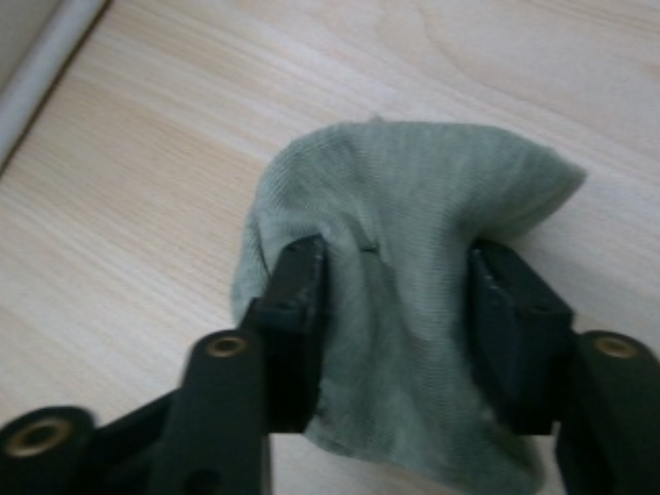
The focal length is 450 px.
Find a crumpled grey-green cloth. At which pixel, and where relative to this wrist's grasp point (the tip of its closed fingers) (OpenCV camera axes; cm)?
(403,207), offset (0.0, -1.7, -1.9)

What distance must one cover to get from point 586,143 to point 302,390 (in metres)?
0.101

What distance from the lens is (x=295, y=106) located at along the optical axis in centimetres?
14.1

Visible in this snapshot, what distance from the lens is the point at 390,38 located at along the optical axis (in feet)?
0.450

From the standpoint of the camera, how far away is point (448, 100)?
0.129 m

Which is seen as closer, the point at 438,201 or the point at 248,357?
the point at 248,357

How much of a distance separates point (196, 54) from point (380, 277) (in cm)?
10.7

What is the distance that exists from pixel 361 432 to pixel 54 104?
0.157 metres

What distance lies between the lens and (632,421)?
5.3cm

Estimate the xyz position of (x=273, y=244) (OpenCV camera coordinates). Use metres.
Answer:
(-0.013, -0.001, 0.108)

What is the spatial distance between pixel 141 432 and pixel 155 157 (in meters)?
0.107

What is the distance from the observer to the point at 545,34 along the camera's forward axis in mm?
125

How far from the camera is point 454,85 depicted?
130 millimetres

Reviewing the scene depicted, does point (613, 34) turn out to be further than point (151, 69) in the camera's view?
No

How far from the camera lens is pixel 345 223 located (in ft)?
0.333

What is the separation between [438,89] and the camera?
5.14 inches

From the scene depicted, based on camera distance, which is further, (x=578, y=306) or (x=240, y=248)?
(x=240, y=248)

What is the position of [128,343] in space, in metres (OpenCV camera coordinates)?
(-0.062, 0.030, 0.141)
